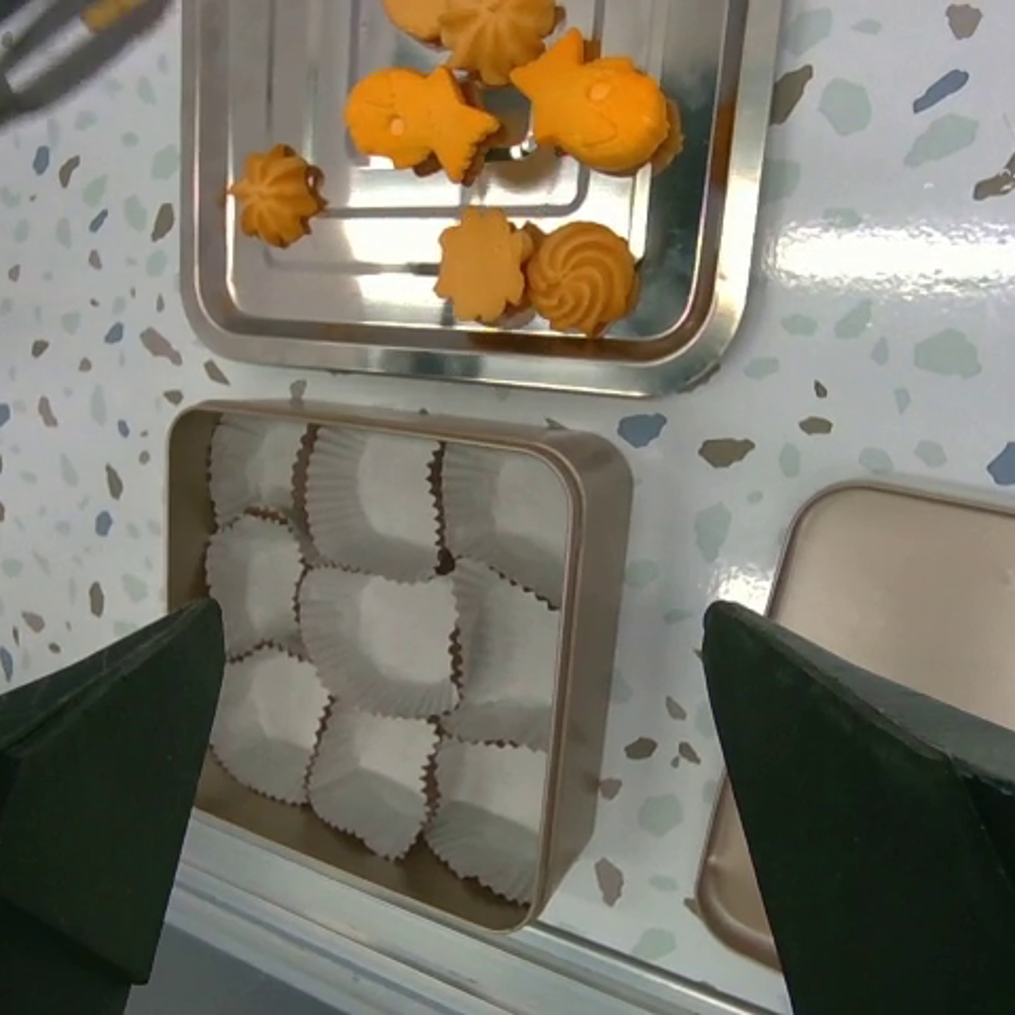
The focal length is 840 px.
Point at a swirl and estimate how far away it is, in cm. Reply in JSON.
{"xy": [582, 269], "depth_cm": 30.0}
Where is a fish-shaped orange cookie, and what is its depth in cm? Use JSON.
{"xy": [407, 117], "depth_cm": 31.9}
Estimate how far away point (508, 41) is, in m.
0.301
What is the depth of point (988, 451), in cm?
26.3
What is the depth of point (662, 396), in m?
0.307
